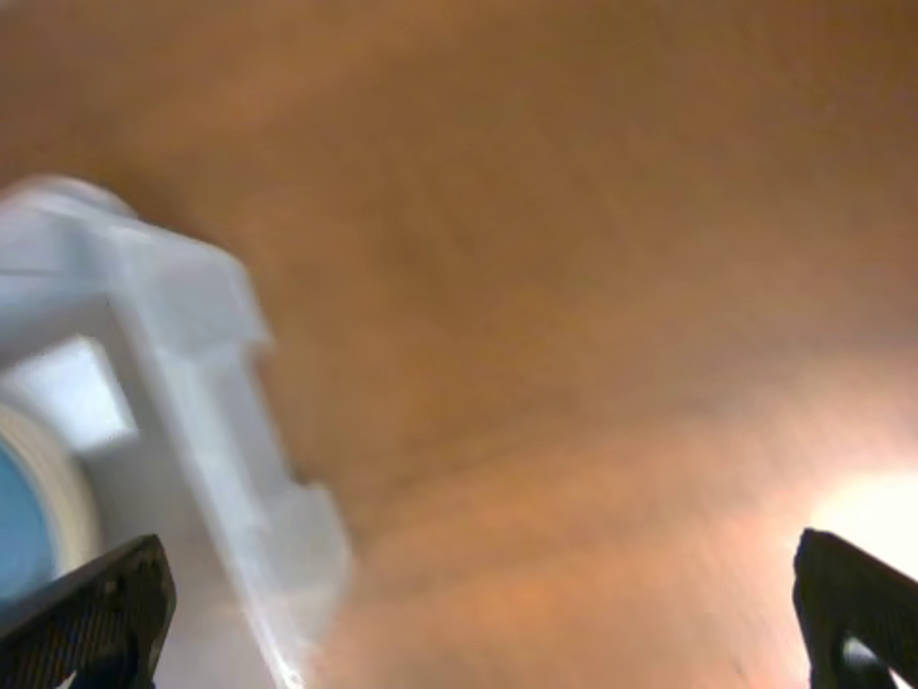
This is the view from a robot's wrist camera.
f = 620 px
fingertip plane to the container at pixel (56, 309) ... 0.32 metres.
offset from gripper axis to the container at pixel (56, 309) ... Left: 0.29 metres, down: 0.08 metres.
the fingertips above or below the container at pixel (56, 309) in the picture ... Below.
